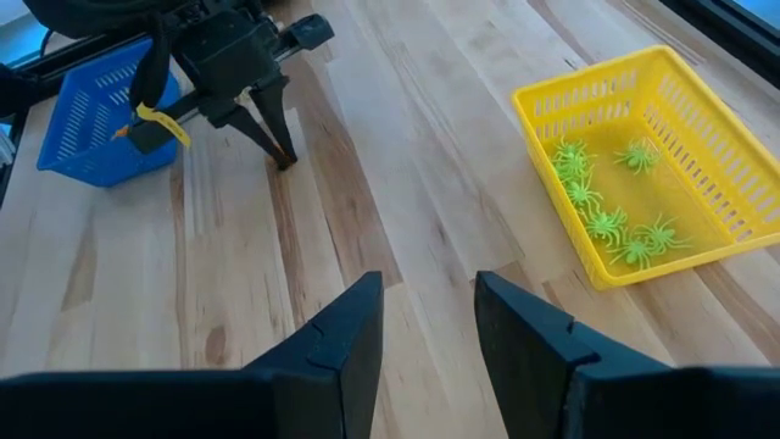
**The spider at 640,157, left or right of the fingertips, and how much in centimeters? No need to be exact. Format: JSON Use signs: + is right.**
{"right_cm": 17}

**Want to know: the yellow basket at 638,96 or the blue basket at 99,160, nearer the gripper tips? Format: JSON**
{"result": "yellow basket"}

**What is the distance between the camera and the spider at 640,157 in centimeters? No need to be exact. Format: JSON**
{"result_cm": 29}

